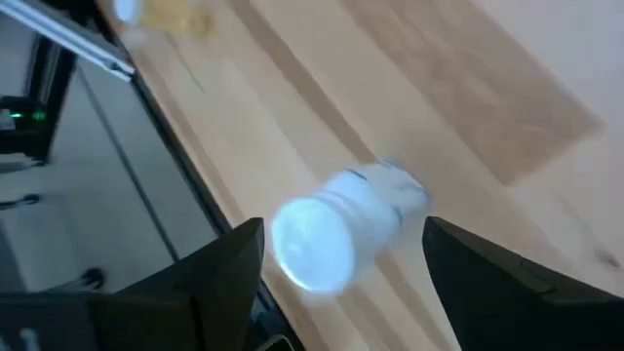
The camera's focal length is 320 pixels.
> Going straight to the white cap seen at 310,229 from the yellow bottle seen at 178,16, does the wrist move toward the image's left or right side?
right
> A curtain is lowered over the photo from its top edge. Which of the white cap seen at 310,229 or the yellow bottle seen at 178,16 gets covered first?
the yellow bottle
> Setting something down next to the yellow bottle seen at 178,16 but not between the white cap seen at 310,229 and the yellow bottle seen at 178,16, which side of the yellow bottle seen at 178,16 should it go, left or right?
left
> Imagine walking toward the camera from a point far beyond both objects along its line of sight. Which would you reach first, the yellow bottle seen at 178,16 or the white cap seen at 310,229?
the yellow bottle
